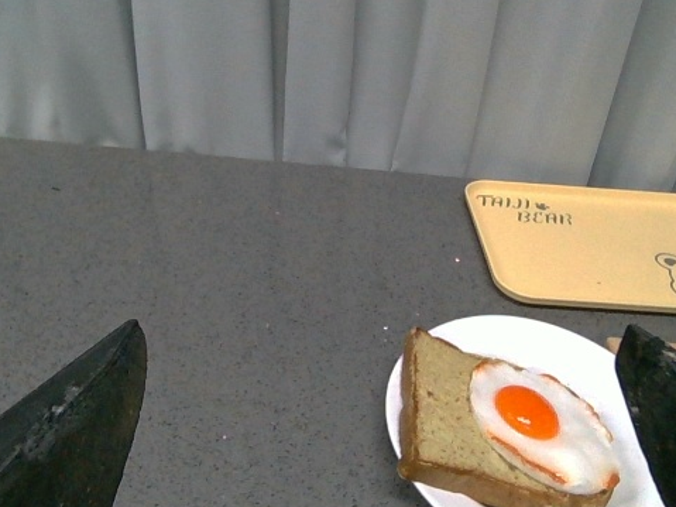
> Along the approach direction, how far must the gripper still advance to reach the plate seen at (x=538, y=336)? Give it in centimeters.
About 27.6 cm.
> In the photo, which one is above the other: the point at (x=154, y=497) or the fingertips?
The fingertips appear above the point at (x=154, y=497) in the photo.
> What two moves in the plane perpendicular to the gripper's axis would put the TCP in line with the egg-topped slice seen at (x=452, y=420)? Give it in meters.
In the tool frame, pointing the fingers straight at the egg-topped slice seen at (x=452, y=420) calls for a shift of 0.071 m right and 0.214 m down.
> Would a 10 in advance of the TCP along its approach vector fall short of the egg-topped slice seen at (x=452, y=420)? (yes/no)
No
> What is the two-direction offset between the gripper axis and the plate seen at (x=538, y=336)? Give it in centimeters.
Aligning the claw with the plate seen at (x=538, y=336) in the gripper's own frame takes 16.4 cm right and 23.2 cm down.
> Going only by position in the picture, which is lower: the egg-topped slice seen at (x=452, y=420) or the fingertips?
In the picture, the egg-topped slice seen at (x=452, y=420) appears lower than the fingertips.
